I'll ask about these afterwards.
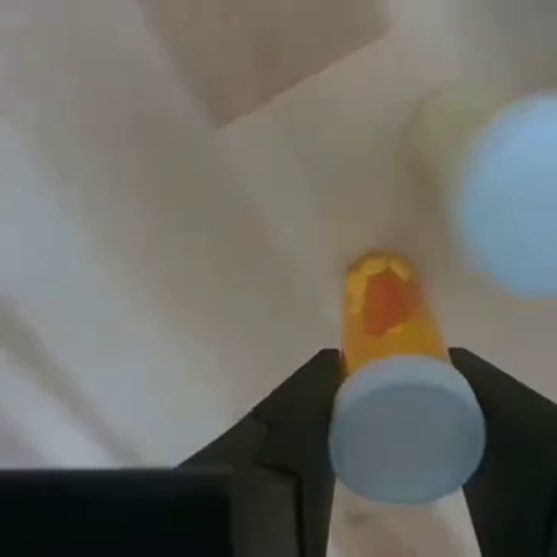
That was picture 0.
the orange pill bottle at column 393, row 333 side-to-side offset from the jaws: 0.002m left
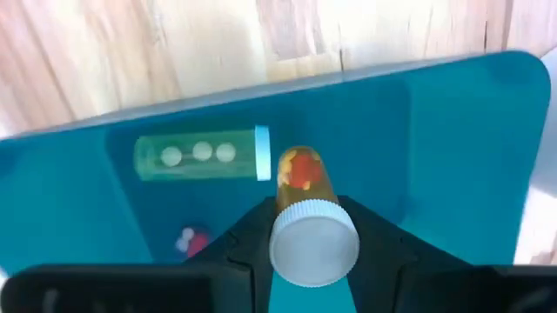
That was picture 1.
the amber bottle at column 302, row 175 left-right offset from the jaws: 0.003m left
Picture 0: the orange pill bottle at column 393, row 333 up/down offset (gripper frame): 0.015m up
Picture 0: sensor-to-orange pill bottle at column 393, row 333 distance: 0.091m
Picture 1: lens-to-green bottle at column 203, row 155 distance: 0.142m
